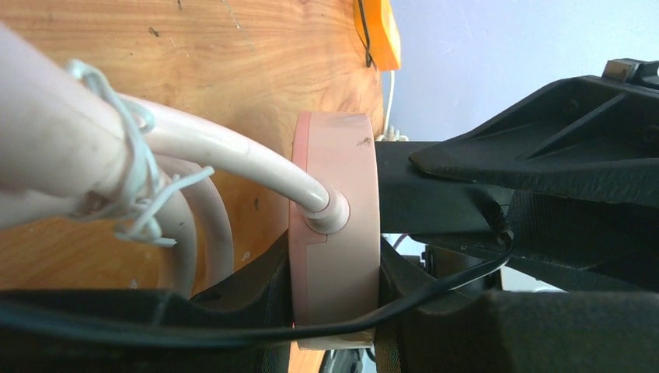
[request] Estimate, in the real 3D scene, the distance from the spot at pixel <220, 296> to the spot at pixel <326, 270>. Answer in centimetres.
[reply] The real-world distance between the spot at pixel <220, 296> and the spot at pixel <326, 270> is approximately 3.6 centimetres.
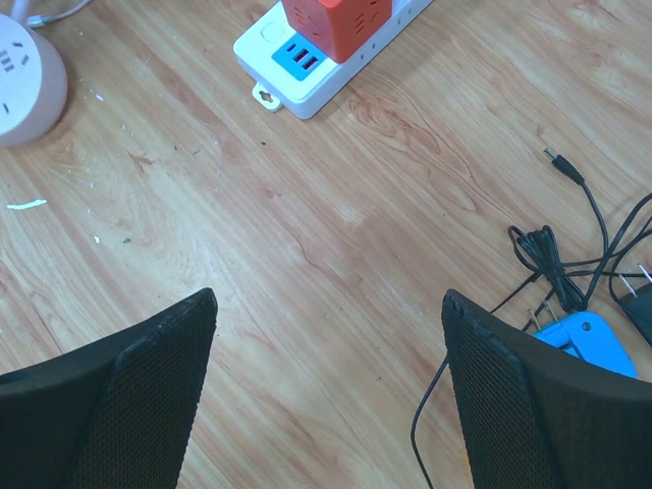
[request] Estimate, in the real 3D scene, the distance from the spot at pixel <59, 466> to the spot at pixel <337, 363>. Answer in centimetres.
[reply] The real-world distance between the spot at pixel <59, 466> and the spot at pixel <337, 363> is approximately 24.6 centimetres.
